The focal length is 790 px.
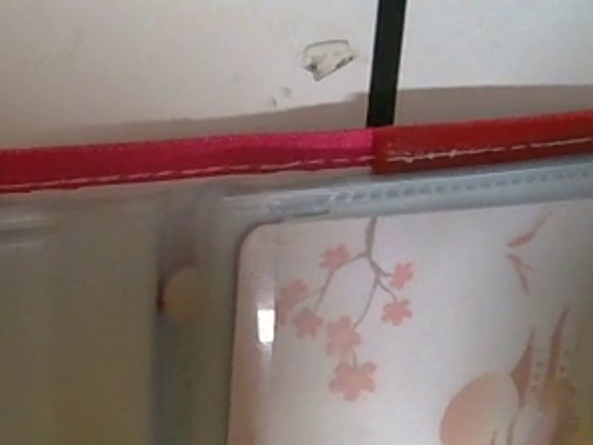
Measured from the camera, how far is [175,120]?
0.273ft

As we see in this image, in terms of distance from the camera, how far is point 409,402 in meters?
0.100

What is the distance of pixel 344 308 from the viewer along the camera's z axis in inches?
3.58

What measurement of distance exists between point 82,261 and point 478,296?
49 mm

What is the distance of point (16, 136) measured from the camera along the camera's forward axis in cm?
7.5

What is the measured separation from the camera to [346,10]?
3.53 inches

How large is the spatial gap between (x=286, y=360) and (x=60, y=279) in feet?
0.091

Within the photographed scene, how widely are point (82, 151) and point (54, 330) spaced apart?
0.73 inches

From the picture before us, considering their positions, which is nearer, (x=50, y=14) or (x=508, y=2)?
(x=50, y=14)

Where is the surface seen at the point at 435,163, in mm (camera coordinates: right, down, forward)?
(16, -7, 95)

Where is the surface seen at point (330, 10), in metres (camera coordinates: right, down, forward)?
(0.004, -0.023, 0.089)

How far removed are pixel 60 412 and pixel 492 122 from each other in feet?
0.204

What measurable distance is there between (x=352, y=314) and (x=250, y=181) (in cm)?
2.0

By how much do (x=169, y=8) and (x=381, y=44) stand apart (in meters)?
0.027

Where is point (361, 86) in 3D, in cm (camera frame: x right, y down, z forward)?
(0.7, -1.6, 9.4)

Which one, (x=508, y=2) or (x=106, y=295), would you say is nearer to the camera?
(x=106, y=295)

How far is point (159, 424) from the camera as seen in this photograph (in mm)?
89

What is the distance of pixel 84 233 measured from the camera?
78 mm

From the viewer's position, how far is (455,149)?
0.314 ft

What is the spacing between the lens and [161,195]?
0.081m
